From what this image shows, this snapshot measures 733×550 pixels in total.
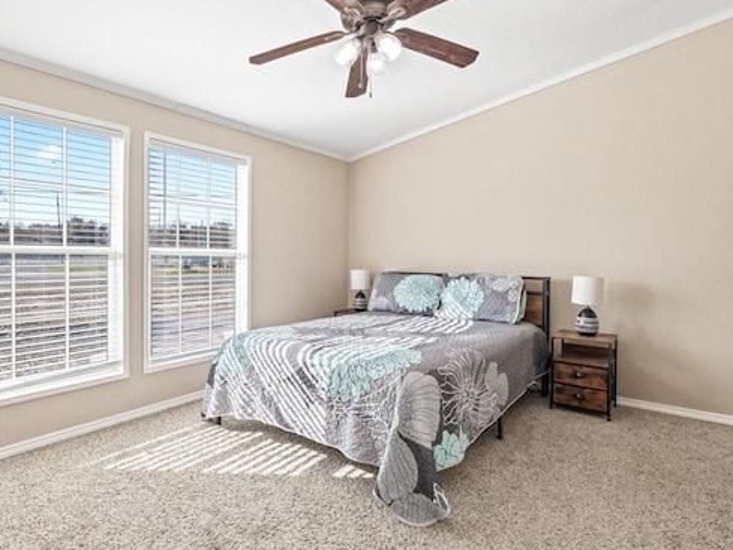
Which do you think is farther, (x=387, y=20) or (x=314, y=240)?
(x=314, y=240)

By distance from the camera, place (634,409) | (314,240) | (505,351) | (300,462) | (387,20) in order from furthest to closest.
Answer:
(314,240)
(634,409)
(505,351)
(300,462)
(387,20)

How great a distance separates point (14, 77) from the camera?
8.26 ft

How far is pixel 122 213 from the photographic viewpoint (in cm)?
312

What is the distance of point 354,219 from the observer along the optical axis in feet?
17.7

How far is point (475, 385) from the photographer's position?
2.67m

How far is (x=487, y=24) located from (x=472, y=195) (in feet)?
6.03

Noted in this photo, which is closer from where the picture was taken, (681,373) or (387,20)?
(387,20)

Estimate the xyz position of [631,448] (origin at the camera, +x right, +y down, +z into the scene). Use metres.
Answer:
(1.68, 1.11, 2.94)

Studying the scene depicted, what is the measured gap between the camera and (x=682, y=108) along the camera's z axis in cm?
351

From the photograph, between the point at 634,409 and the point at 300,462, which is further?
the point at 634,409

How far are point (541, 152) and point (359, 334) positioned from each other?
2.47 m

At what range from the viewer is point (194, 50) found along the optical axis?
8.83ft

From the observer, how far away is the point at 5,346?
2.59 m

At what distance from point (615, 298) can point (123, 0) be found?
4085 millimetres

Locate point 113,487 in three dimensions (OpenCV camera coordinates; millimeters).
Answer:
(-1352, 1131, 2263)

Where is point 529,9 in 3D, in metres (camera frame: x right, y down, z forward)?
(1.02, -1.68, 2.77)

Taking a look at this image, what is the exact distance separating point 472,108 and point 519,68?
79cm

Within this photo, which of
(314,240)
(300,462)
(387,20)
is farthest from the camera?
(314,240)

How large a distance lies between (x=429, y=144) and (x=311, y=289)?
2068 millimetres

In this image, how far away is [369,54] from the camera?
7.66ft

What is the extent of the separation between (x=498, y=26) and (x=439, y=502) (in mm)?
2897

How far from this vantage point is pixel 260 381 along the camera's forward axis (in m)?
2.83
